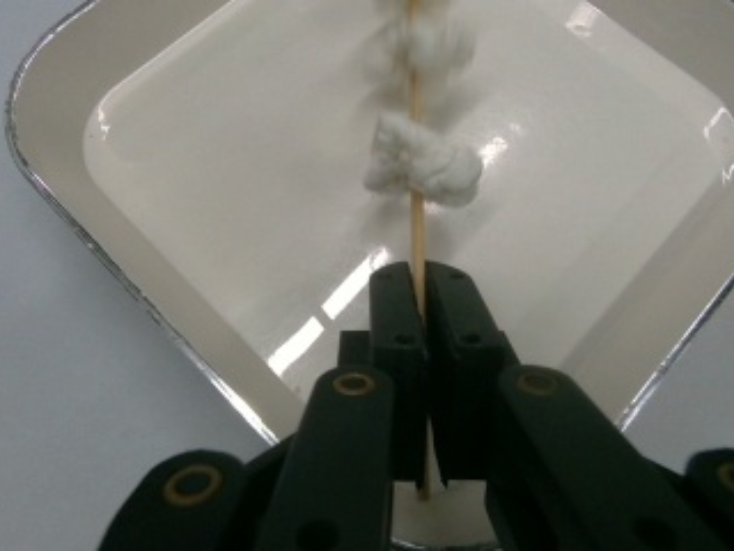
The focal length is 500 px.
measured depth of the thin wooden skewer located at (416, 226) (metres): 0.103
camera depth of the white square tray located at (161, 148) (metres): 0.127
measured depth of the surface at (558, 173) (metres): 0.127
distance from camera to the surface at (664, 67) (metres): 0.137
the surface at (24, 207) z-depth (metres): 0.123
